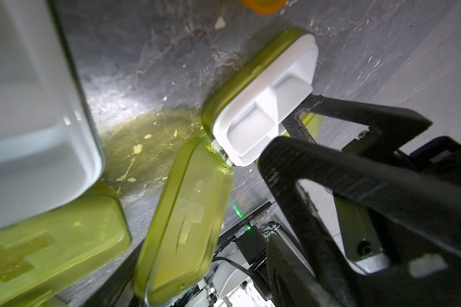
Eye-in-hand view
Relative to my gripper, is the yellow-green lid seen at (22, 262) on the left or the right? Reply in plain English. Aligning the TCP with the yellow-green lid seen at (22, 262) requires a shift to the left.
